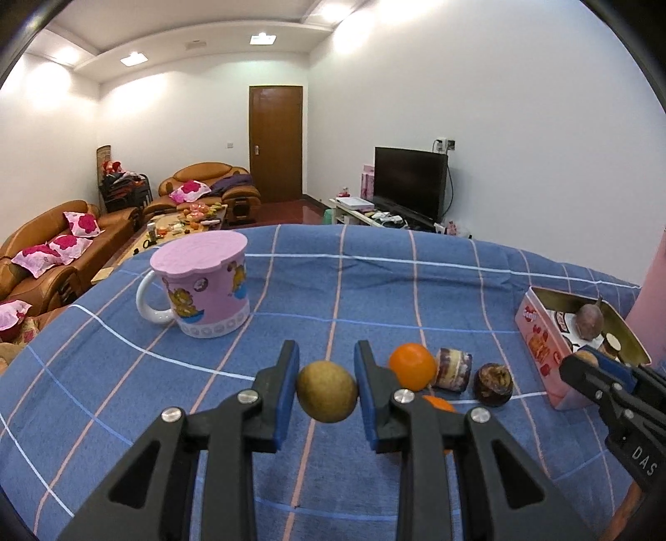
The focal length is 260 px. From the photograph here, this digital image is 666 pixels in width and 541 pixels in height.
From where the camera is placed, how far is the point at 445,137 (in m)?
1.358

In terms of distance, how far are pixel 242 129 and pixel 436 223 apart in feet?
11.344

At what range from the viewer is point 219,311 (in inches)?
8.87

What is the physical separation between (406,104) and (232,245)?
6.849ft

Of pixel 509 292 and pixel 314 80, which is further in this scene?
pixel 314 80

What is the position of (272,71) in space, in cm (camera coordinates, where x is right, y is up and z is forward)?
(-87.1, 348.3, 301.6)

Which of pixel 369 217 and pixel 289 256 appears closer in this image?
pixel 289 256

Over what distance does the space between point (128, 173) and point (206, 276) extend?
154.27 inches

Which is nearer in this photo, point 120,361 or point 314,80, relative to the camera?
point 120,361

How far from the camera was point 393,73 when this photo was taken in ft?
5.195

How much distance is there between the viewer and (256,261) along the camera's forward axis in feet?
1.076

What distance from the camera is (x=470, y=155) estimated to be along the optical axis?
1.220 m

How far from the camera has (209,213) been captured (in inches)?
70.88

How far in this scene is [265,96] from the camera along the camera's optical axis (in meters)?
3.220

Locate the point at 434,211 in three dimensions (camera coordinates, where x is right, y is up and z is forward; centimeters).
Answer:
(69.1, 46.6, 146.4)

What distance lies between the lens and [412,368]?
0.177 meters

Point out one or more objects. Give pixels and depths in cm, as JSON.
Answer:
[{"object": "small yellow-brown fruit", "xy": [327, 391], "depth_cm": 9.7}, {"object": "checked cloth", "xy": [375, 291], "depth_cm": 29.4}, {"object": "dark brown fruit", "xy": [493, 383], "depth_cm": 16.2}]

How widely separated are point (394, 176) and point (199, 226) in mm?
1472
